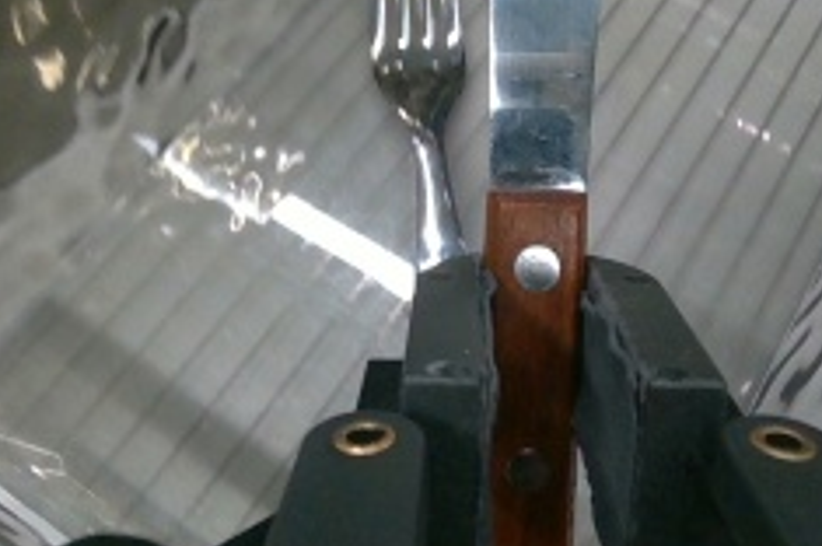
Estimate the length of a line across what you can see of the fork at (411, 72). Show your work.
Actual size ≈ 2.3 cm
Edge pixels: (376, 74), (463, 70)
Size in pixels = √((463 − 376)² + (74 − 70)²) = 87 px
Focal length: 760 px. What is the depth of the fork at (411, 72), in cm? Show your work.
Distance from the camera = focal length × actual size / size in pixels = 760 × 2.3 / 87 = 20.1 cm
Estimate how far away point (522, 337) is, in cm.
8.6
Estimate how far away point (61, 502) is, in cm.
15.8
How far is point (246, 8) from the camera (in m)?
0.185
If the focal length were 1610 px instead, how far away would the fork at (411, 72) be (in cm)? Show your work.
Distance from the camera = focal length × actual size / size in pixels = 1610 × 2.3 / 87 = 42.6 cm
